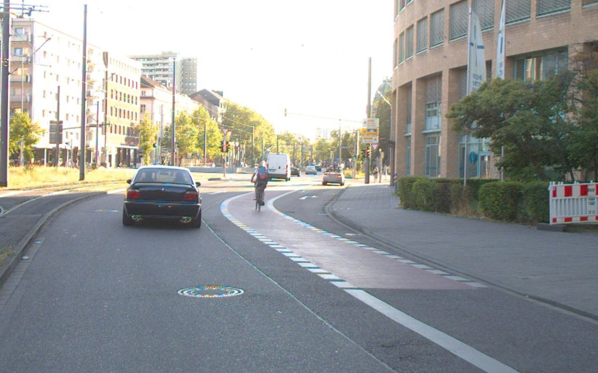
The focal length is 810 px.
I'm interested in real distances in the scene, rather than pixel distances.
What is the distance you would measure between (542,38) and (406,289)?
31.2 metres

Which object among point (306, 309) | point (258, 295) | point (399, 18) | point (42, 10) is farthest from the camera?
point (399, 18)

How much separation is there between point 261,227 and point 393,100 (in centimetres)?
4484

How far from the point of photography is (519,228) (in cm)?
1968

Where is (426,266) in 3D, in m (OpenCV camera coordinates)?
(1.96, 1.17, 12.68)

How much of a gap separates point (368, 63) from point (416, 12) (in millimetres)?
25756

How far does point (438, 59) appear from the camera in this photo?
47967 mm

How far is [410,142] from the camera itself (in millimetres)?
56736

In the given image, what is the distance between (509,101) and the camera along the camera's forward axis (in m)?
21.5

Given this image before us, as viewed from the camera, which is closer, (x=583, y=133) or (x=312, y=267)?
(x=312, y=267)

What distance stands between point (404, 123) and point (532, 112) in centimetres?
3621

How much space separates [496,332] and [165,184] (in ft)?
37.7

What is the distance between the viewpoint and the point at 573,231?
18785mm

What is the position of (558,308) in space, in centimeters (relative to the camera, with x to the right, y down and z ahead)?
(280, 126, 898)

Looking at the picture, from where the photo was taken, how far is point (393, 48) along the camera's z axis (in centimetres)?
6297

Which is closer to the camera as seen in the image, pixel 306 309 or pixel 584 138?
pixel 306 309

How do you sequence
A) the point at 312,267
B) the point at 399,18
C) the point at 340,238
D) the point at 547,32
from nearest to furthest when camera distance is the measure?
the point at 312,267 < the point at 340,238 < the point at 547,32 < the point at 399,18

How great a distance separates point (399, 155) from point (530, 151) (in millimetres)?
34543

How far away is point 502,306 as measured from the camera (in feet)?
29.6

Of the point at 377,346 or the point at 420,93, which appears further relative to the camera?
the point at 420,93

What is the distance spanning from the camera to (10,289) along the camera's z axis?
360 inches

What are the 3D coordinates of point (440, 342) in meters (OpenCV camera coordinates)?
(1.20, 1.26, 6.99)

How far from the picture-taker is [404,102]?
57533mm
